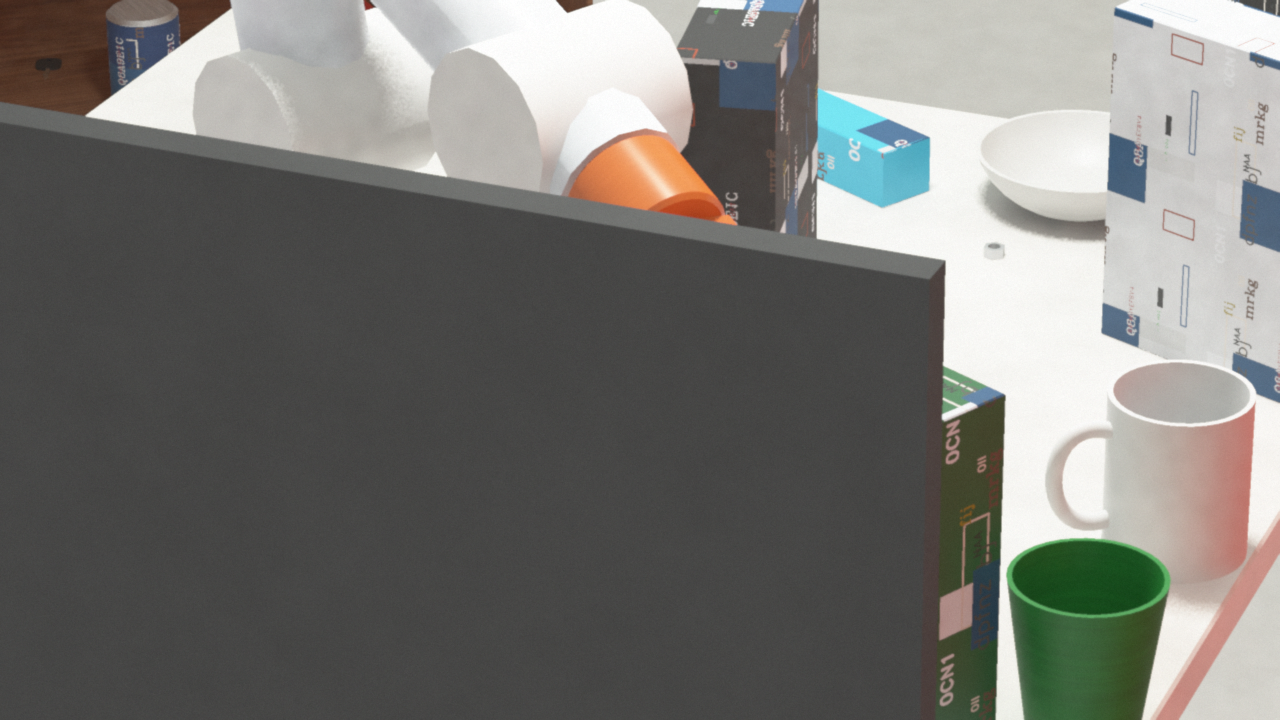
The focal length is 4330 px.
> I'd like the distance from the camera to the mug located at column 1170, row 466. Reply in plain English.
It's 2.39 metres away.
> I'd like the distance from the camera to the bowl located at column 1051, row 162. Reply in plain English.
It's 2.93 metres away.
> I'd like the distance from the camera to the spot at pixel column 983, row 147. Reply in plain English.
It's 2.89 metres away.
